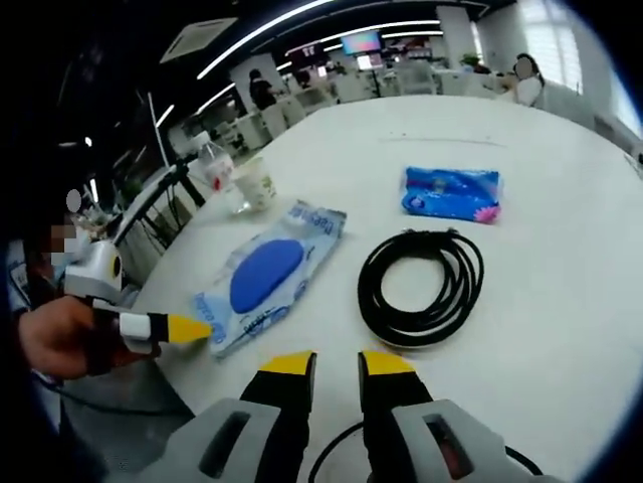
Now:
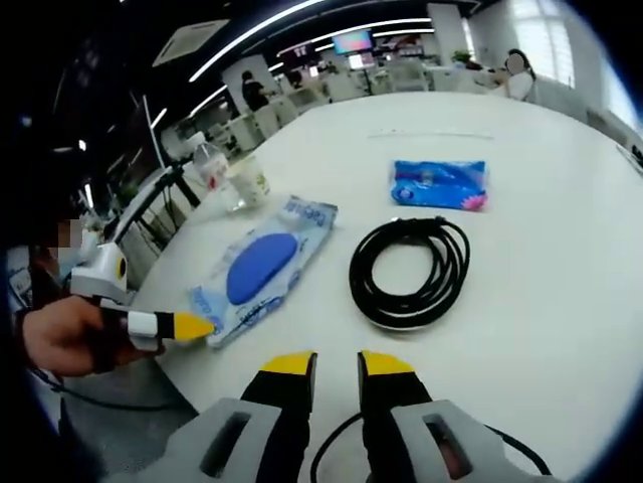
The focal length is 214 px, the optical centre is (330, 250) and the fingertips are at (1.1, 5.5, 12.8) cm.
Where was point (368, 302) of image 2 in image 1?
[376, 317]
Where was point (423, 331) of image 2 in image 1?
[433, 349]
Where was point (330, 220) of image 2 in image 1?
[338, 228]
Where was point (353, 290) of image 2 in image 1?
[361, 304]
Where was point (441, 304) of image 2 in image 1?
[452, 324]
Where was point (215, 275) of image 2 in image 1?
[218, 281]
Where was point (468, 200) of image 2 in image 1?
[481, 212]
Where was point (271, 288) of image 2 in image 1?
[277, 298]
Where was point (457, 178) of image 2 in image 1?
[470, 188]
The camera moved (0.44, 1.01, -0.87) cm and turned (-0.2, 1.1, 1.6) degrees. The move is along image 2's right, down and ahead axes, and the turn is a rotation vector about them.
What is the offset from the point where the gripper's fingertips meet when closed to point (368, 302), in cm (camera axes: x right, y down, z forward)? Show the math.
Same point in image 1: (376, 317)
Lens distortion: too large to triangulate
Depth by eye ≈ 17.7 cm
Right of the camera = (x - centre x) × depth / focal length = (368 - 330) × 17.7 / 214 = 3.1 cm
Down from the camera = (y - centre y) × depth / focal length = (302 - 250) × 17.7 / 214 = 4.3 cm
From the fingertips = (right, down, depth) - fingertips = (3.1, 4.3, 17.7) - (1.1, 5.5, 12.8) = (2.0, -1.2, 4.9) cm
Is that point where the fingertips would close? no
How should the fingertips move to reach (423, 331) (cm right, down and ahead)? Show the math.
Same point in image 1: (433, 349)
Lens distortion: too large to triangulate
Depth by eye ≈ 15.3 cm
Right of the camera ≈ 7.5 cm
Down from the camera ≈ 6.5 cm
From the fingertips = (right, down, depth) - fingertips = (7.5, 6.5, 15.3) - (1.1, 5.5, 12.8) = (6.4, 1.0, 2.5) cm
Is that point where the fingertips would close? no
